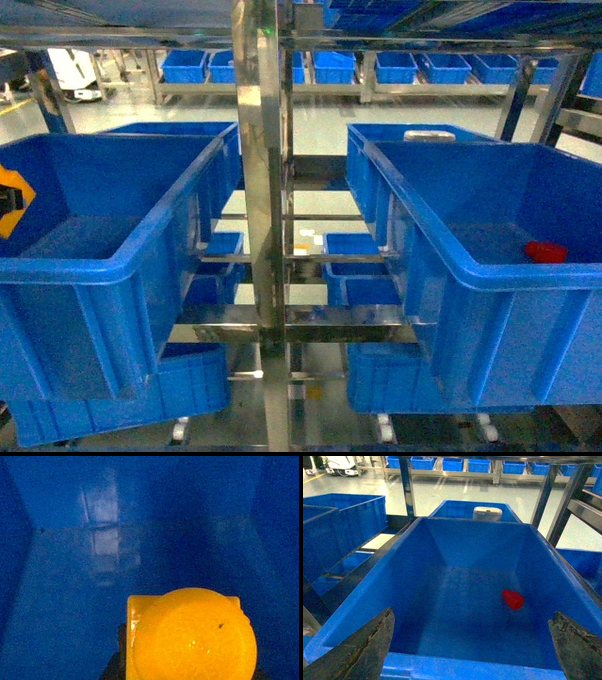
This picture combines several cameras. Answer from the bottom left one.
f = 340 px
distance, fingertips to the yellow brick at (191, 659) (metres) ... 0.032
